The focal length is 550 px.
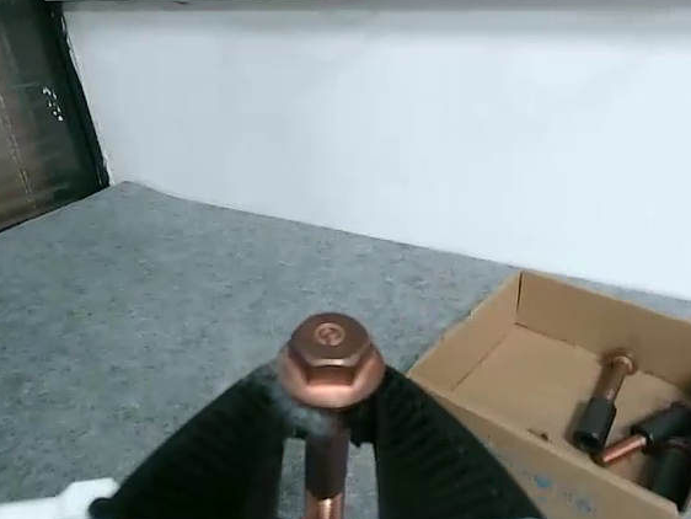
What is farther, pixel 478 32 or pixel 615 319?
pixel 478 32

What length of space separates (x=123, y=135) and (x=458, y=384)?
69.7cm

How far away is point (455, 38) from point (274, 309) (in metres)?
0.322

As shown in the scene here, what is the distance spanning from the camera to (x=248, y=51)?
0.689 meters

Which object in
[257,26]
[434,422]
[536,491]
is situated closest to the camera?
[434,422]

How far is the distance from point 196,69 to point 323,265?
330mm

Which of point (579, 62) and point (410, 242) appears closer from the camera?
point (579, 62)

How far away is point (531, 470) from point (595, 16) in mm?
372

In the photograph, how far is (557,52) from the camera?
49.1cm

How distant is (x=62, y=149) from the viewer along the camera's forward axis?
0.908 m

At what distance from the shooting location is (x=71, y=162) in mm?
923

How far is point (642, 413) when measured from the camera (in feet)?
1.287

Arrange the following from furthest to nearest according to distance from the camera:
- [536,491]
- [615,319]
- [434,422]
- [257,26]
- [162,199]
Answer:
[162,199] → [257,26] → [615,319] → [536,491] → [434,422]

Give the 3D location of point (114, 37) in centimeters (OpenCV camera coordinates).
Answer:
(-32.6, -31.4, 80.3)

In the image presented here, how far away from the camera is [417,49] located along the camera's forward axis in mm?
571

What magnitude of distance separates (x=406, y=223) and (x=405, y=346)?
0.220m

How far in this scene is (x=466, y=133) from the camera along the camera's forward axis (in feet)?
1.893

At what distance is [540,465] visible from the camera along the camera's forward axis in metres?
0.304

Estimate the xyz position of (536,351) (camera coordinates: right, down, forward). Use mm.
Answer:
(162, 78, 465)

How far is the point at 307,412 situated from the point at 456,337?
0.330 metres

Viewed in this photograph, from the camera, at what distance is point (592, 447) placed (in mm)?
358

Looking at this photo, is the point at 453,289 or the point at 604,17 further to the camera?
the point at 453,289

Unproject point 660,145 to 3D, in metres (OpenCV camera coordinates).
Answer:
(0.278, -0.100, 0.481)
